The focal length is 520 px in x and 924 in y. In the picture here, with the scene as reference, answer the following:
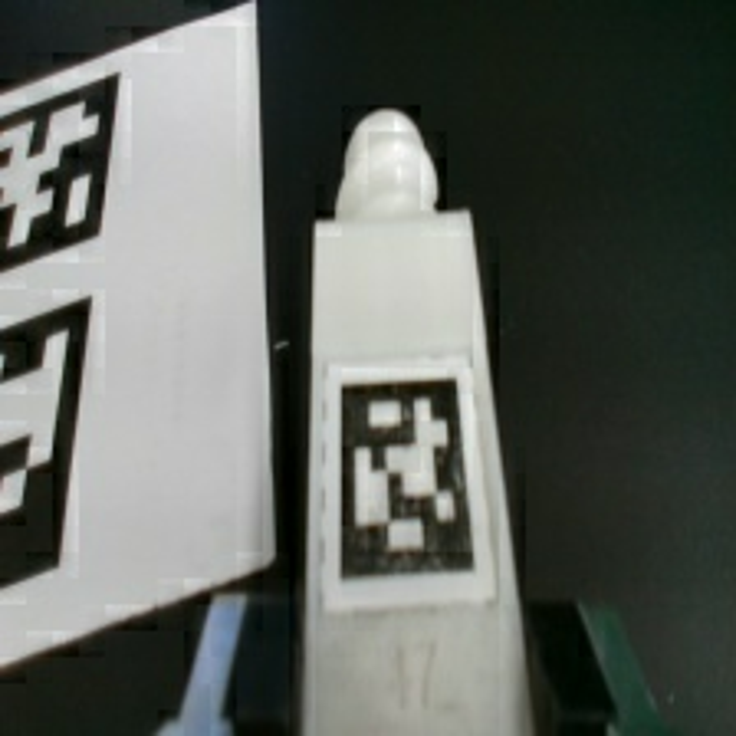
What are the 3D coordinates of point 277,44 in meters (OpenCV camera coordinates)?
(-0.033, -0.062, 0.182)

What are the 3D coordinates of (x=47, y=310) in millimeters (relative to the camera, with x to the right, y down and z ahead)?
(-92, -8, 146)

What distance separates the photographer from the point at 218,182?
6.25 inches

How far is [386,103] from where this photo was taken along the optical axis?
0.534 feet

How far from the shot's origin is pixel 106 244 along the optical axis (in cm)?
15.4

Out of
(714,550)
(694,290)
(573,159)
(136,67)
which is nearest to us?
(714,550)

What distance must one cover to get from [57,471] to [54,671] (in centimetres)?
3.0

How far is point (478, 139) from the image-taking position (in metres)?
0.15

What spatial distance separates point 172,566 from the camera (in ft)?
0.37

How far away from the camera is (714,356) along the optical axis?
11.8cm

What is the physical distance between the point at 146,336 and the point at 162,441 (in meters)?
0.02

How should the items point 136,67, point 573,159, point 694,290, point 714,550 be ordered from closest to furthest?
1. point 714,550
2. point 694,290
3. point 573,159
4. point 136,67

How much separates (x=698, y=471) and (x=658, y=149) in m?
0.06

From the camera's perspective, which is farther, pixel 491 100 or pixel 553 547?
pixel 491 100

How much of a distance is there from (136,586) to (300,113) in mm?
94

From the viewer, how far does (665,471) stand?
10.9 cm

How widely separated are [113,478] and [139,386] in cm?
1.5

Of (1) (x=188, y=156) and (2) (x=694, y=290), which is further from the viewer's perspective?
(1) (x=188, y=156)

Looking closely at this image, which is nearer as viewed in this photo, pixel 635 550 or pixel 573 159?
pixel 635 550

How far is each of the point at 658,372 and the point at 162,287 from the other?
127 mm

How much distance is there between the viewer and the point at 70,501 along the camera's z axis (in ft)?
0.40

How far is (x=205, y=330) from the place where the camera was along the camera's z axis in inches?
5.41

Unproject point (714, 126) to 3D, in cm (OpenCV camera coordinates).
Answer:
(9.5, -3.7, 14.4)
